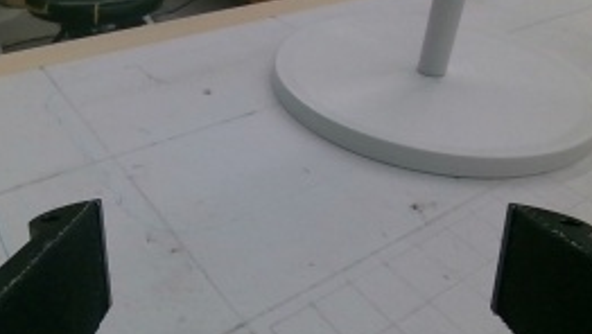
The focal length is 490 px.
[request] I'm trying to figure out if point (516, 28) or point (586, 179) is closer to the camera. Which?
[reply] point (586, 179)
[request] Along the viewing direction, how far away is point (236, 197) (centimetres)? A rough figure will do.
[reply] about 23 centimetres
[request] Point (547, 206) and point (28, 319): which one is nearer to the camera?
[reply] point (28, 319)
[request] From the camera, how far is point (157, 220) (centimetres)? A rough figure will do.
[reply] about 22 centimetres
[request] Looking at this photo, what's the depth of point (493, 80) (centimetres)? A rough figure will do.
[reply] about 34 centimetres
